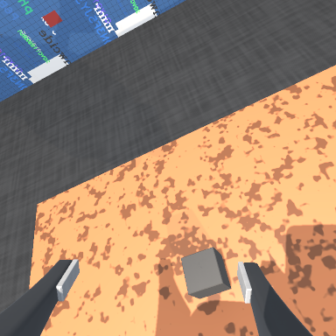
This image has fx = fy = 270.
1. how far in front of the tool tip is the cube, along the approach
About 0.050 metres.
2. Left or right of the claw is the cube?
Right.
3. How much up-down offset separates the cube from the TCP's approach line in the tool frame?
Down by 0.043 metres.
